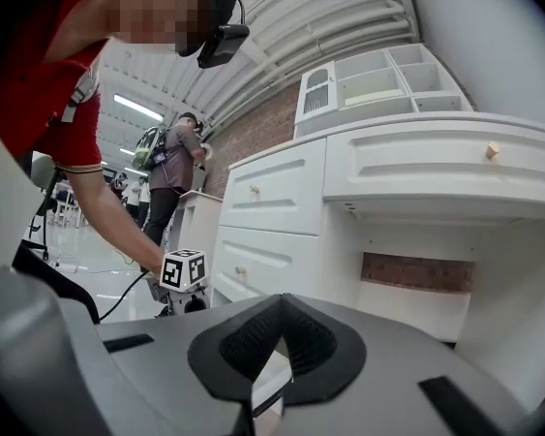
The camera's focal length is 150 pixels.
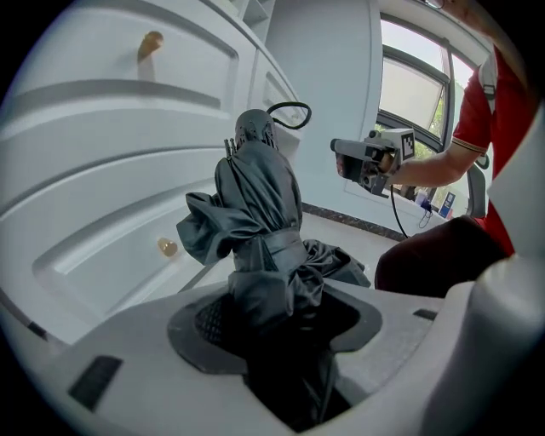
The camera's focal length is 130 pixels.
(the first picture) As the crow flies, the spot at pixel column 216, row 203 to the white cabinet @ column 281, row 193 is 34.0 inches.
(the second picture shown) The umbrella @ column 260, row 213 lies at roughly 3.5 inches from the camera.
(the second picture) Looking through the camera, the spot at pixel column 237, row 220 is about 3.3 inches away.
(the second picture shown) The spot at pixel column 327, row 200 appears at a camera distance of 43.3 inches.
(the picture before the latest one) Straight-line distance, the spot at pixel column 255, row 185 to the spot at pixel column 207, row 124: 122.3 inches.
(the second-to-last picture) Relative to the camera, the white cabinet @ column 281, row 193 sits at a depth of 13.6 inches.
